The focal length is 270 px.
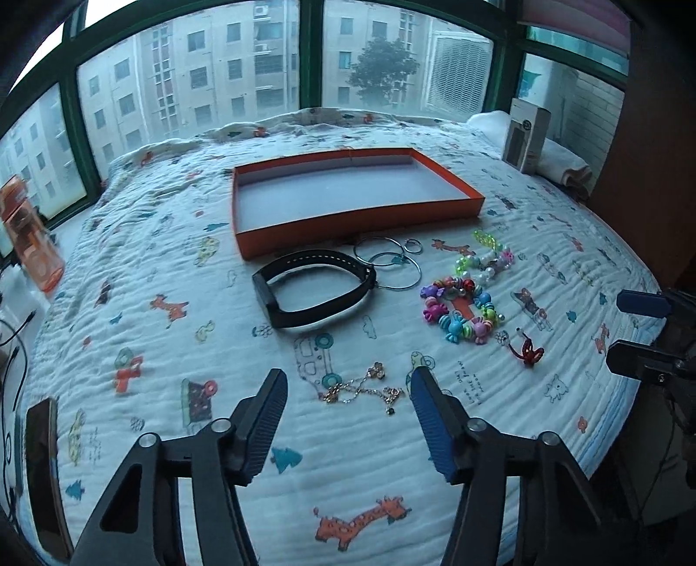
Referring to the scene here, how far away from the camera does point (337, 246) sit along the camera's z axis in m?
0.257

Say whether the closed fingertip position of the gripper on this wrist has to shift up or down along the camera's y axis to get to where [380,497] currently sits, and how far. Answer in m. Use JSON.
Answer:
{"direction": "down", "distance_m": 0.072}

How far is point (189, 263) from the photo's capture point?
0.239 metres

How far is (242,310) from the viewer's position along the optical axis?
20.3 cm

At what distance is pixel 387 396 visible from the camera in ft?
0.532

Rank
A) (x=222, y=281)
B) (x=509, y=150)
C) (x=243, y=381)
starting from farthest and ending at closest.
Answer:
1. (x=509, y=150)
2. (x=222, y=281)
3. (x=243, y=381)

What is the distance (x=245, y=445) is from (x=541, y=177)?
2.420 ft

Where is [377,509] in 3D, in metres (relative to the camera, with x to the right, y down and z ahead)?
(0.015, 0.111, 0.112)

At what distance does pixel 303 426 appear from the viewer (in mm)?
147

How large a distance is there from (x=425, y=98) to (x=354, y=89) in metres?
0.229

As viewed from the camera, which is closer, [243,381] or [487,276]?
[243,381]

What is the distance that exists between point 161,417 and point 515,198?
544 mm

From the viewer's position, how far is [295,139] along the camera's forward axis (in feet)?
1.573

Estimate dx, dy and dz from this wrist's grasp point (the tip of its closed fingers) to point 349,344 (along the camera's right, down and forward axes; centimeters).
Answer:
(0.1, -0.6, 5.7)

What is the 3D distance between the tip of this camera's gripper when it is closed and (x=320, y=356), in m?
0.054

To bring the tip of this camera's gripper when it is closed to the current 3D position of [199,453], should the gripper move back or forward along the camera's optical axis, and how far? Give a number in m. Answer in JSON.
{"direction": "back", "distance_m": 0.072}

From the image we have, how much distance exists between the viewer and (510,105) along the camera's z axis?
0.599 m

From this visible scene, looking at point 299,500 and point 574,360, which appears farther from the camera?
point 574,360

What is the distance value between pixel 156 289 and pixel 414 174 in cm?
39.1

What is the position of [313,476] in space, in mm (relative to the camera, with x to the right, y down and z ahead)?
(-20, 97, 127)

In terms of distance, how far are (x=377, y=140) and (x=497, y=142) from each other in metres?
0.367

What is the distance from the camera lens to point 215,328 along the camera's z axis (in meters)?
0.191

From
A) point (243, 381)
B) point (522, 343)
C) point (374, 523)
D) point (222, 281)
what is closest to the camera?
point (374, 523)

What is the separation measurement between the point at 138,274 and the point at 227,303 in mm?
137

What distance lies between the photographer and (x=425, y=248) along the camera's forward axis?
26.2cm

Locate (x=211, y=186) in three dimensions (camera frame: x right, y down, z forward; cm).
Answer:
(-21.5, -18.1, 35.0)

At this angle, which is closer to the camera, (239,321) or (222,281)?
(239,321)
